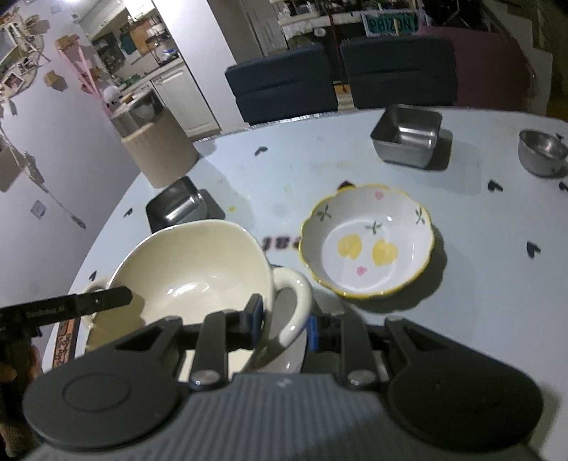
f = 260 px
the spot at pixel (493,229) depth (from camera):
0.260 metres
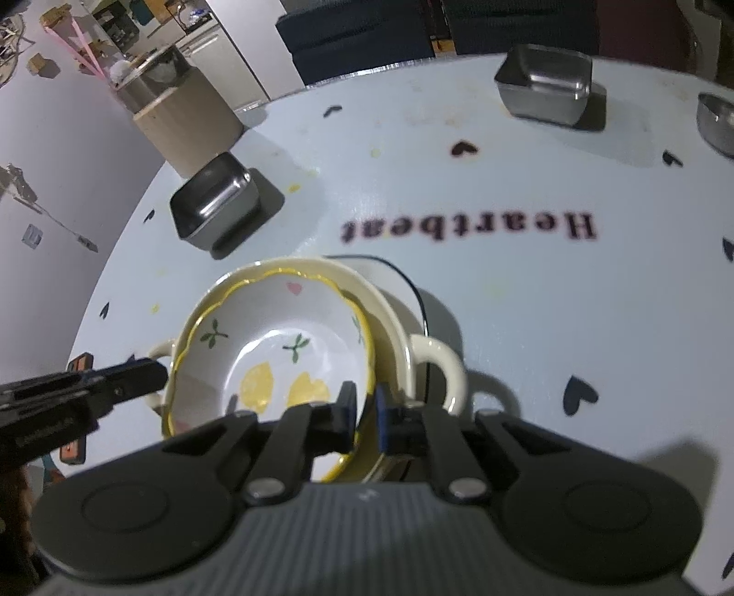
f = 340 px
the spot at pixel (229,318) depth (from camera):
0.208 metres
